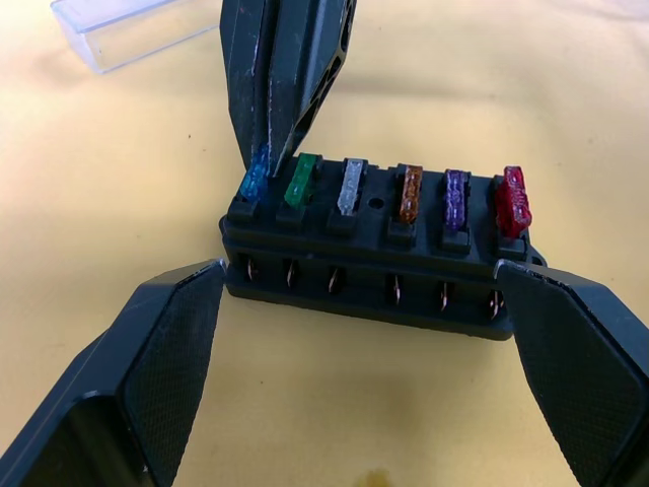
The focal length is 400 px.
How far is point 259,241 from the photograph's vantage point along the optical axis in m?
0.12

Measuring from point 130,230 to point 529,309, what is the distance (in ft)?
0.45

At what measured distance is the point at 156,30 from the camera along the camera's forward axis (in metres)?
0.23

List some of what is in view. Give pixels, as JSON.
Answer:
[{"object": "clear cover", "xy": [123, 30]}]

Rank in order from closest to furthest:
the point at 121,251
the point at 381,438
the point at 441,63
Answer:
the point at 381,438
the point at 121,251
the point at 441,63

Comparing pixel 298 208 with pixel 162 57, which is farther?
pixel 162 57

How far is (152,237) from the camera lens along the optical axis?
0.489 ft

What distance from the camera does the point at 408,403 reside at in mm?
116

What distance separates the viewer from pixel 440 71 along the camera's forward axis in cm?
20.8

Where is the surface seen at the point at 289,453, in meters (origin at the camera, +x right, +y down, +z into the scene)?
(-0.009, 0.057, 0.108)

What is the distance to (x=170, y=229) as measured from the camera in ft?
0.50

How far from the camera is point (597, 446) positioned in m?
0.07

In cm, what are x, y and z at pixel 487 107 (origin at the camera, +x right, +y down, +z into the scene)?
(7.9, -6.5, 19.1)

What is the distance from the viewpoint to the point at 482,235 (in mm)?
116

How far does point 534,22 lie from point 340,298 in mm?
224

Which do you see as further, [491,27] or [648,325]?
[491,27]

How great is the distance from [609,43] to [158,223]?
0.857 feet

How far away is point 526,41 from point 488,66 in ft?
0.13
